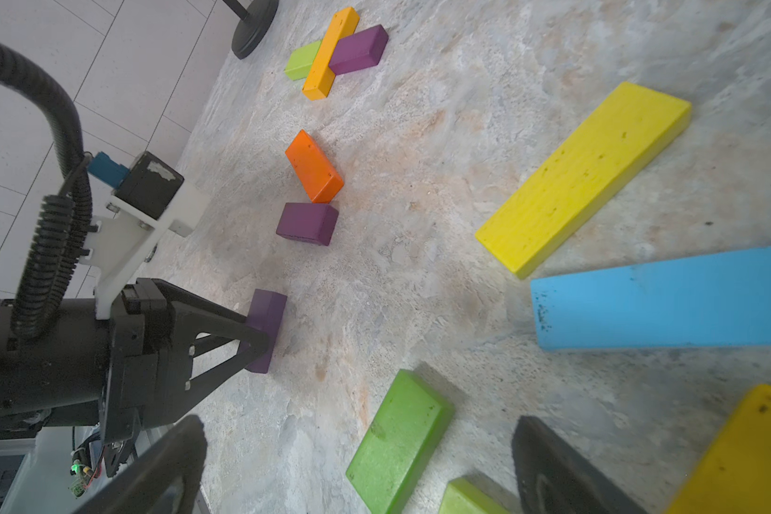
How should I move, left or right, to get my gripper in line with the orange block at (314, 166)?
left
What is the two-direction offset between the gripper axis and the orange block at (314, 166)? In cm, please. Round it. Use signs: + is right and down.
-4, -2
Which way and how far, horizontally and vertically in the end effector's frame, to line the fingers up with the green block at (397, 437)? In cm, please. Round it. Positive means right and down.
2, 6
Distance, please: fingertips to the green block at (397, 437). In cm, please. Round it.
8
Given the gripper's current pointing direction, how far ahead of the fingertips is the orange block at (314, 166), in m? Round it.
0.22
